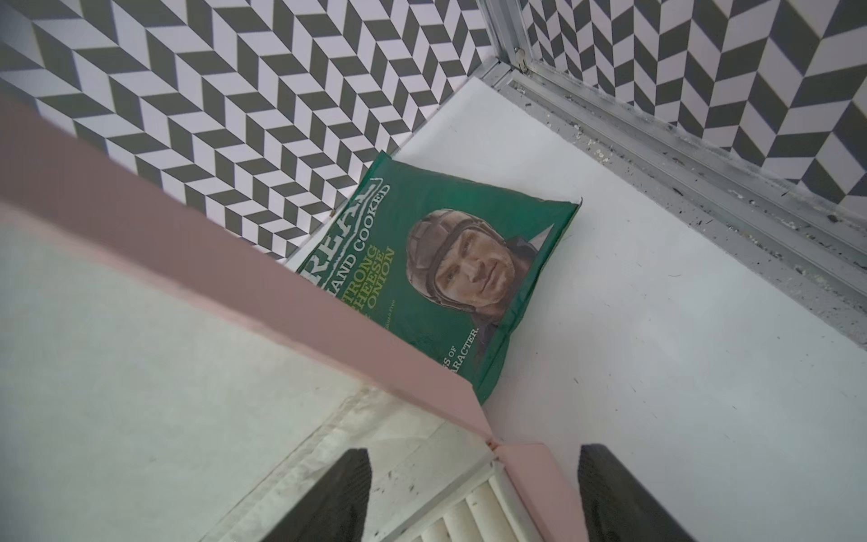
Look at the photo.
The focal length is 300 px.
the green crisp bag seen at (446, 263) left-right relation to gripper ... left
